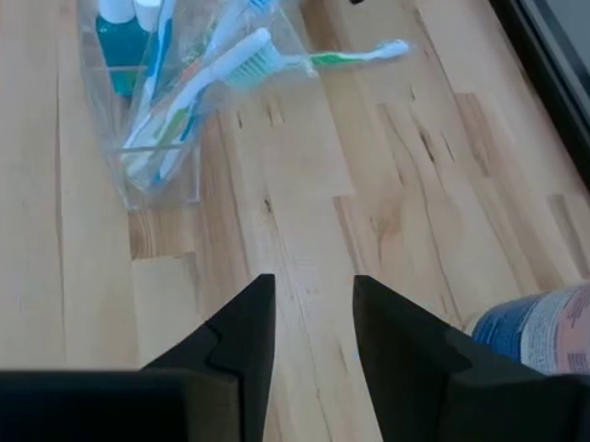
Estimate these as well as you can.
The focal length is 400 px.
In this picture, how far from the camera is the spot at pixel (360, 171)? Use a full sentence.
The spot at pixel (360, 171) appears at a camera distance of 332mm.
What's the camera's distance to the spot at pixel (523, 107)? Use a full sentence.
The depth of the spot at pixel (523, 107) is 402mm.
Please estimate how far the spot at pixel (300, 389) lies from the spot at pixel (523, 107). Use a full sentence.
The spot at pixel (300, 389) and the spot at pixel (523, 107) are 345mm apart.
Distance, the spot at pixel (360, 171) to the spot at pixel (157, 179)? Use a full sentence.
Between the spot at pixel (360, 171) and the spot at pixel (157, 179), the distance is 162mm.
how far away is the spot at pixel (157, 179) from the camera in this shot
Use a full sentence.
Looking through the camera, the spot at pixel (157, 179) is about 258mm away.
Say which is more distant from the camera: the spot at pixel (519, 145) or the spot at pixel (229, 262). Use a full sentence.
Of the spot at pixel (519, 145) and the spot at pixel (229, 262), the one farther from the camera is the spot at pixel (519, 145).
